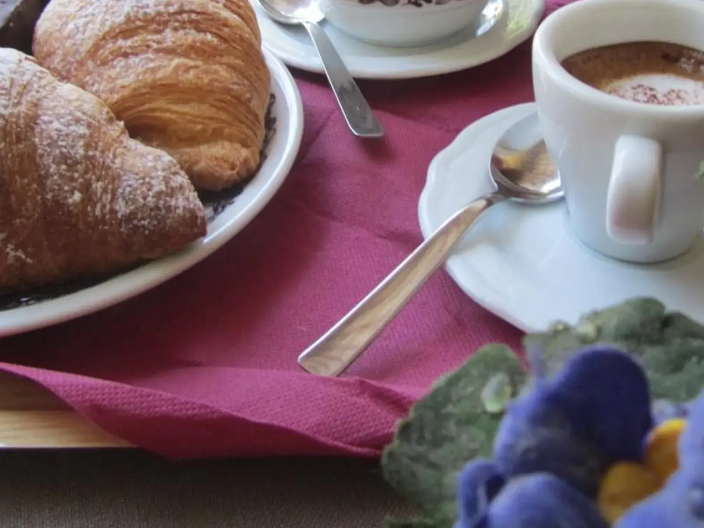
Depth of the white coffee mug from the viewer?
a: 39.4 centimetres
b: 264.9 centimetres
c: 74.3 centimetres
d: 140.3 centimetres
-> a
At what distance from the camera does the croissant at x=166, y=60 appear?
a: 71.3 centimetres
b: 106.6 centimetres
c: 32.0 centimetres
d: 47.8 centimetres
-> d
